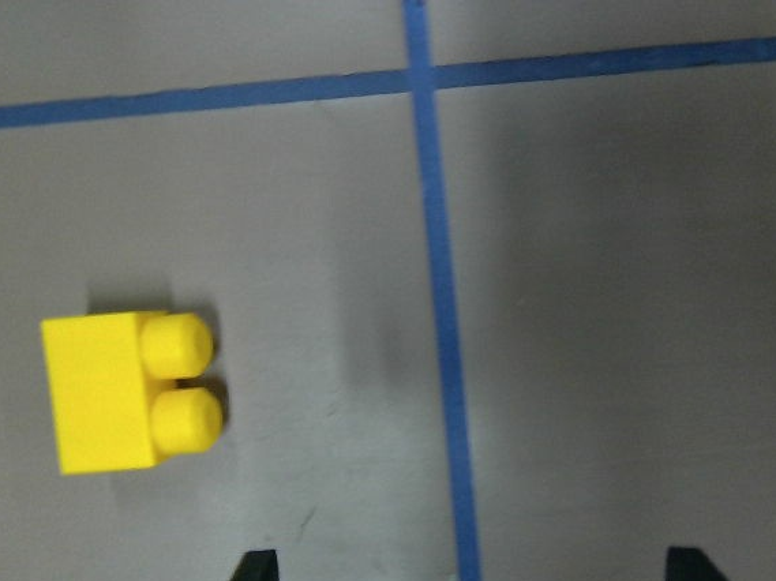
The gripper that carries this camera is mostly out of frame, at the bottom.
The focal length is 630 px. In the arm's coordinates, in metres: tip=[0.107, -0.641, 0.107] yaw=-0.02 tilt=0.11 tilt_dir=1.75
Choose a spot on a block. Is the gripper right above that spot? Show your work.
Block: pixel (124, 416)
Going straight down, the gripper lands at: (463, 462)
Gap right in the picture ≈ -0.130 m
Gap up in the picture ≈ 0.026 m
Picture right, in the arm's axes = (cos(yaw), sin(yaw)) = (cos(-0.02), sin(-0.02)) = (1.000, -0.020)
Picture up, in the arm's axes = (-sin(yaw), cos(yaw)) = (0.020, 1.000)
Move = gap right * picture right + gap up * picture up = -0.130 * (1.000, -0.020) + 0.026 * (0.020, 1.000) = (-0.129, 0.029) m
Goal = tip + move = (0.107, -0.641) + (-0.129, 0.029) = (-0.022, -0.612) m
Distance to move = sqrt((-0.129)^2 + 0.029^2) = 0.132 m
Lined up (within 0.02 m)? 0.132 >= 0.02, so no
